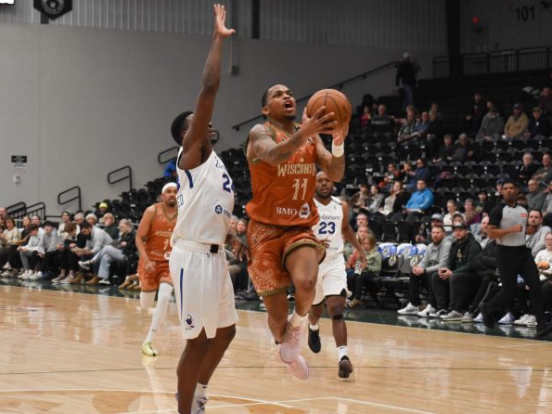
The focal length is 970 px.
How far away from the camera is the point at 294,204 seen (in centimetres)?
620

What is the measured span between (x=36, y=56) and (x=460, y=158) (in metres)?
11.8

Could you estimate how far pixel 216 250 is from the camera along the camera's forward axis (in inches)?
220

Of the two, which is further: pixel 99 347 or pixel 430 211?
pixel 430 211

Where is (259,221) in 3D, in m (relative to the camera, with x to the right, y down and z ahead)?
(-0.11, 0.09, 6.25)

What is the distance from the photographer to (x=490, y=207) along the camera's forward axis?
14244 mm

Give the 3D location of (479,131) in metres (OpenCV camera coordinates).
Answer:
(4.29, -1.60, 20.38)

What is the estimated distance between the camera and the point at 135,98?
2601 centimetres

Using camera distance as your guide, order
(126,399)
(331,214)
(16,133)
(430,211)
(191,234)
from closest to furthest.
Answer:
(191,234) → (126,399) → (331,214) → (430,211) → (16,133)

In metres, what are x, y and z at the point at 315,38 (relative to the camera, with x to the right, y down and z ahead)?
(1.16, -4.91, 28.14)

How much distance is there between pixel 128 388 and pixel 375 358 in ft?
9.58

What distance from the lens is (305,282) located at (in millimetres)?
5902

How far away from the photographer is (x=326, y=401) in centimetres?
689

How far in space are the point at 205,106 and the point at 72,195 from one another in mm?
20378

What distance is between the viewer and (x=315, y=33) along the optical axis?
28.1 meters

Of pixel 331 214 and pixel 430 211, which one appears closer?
pixel 331 214

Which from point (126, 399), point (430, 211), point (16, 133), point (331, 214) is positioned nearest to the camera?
point (126, 399)

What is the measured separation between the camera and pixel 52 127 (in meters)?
25.0

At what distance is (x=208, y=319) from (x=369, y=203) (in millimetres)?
12585

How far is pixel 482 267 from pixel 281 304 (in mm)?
7338

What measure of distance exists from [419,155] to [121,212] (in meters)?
7.39

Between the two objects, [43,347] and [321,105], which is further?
[43,347]

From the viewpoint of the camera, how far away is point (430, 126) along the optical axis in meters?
20.9
